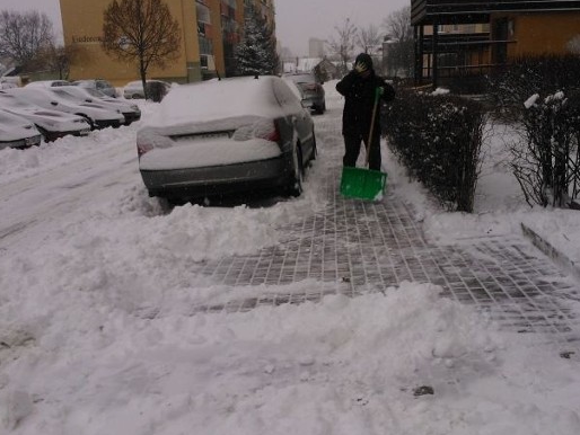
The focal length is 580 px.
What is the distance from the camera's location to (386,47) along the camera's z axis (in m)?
57.0

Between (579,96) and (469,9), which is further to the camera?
(469,9)

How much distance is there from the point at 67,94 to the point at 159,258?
18.4m

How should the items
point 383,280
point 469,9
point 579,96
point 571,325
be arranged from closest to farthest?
point 571,325 → point 383,280 → point 579,96 → point 469,9

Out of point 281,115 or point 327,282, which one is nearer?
point 327,282

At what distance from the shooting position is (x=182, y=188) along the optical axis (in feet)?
23.1

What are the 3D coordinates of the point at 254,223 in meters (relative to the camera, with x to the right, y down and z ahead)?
(-0.37, 0.07, 6.05)

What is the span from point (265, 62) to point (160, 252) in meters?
51.3

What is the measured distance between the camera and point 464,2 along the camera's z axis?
16379 mm

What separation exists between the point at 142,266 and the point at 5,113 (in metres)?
11.9

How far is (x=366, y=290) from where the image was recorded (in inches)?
170

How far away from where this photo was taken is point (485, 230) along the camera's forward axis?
18.4 ft

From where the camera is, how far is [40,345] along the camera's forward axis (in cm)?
367

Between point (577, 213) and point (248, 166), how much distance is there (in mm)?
3565

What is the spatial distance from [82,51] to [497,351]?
5201 cm

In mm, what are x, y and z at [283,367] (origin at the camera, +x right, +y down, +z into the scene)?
(-35, 852, 3255)

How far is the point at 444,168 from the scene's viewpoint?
601 centimetres

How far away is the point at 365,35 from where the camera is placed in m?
69.2

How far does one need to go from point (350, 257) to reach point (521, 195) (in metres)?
2.52

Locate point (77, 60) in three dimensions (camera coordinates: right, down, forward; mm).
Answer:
(-17785, -13167, 49611)

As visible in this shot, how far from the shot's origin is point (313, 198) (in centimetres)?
752

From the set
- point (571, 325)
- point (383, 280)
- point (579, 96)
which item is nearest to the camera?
point (571, 325)

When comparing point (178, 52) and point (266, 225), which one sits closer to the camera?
point (266, 225)
